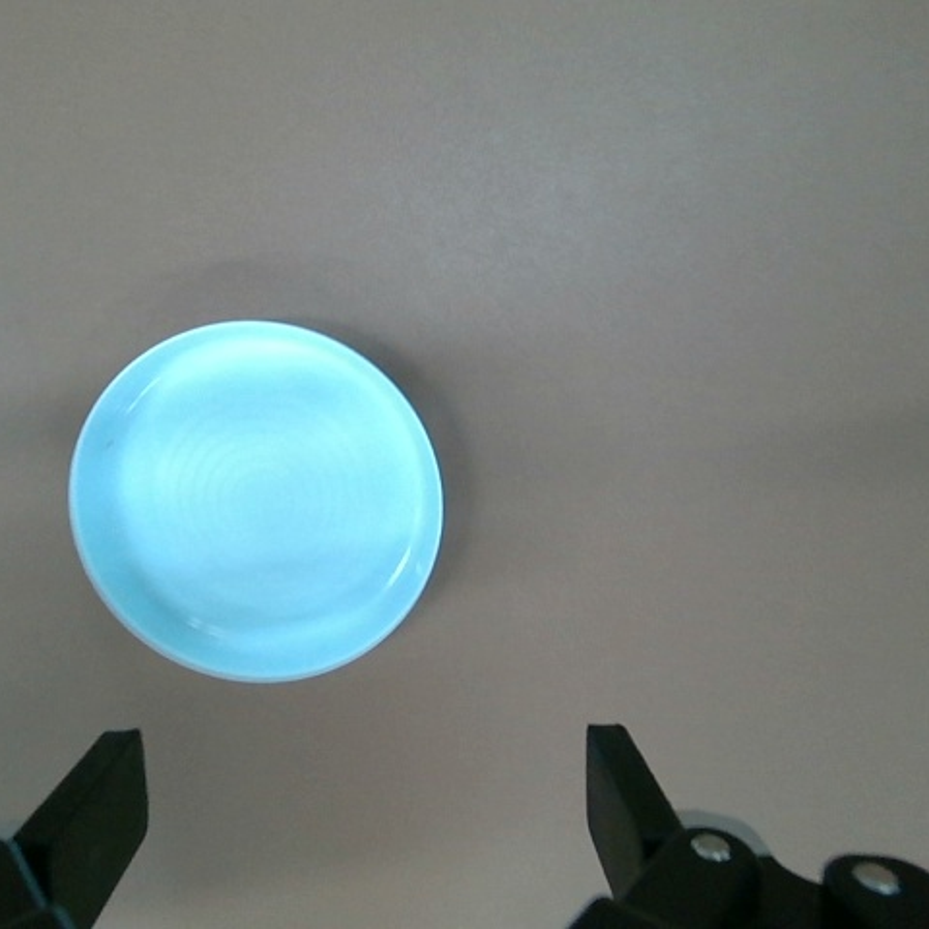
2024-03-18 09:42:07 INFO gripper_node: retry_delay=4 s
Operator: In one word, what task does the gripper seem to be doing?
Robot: Grasping
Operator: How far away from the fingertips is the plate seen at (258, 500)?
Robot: 23.7 cm
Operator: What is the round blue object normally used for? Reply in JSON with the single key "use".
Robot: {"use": "serving or holding food"}
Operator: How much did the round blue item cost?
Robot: The photo can't show what it cost, so I can't tell.
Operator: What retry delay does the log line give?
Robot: The log line gives a retry delay of 4 s.
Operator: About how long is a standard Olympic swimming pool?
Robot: A standard Olympic swimming pool is 50 metres long.
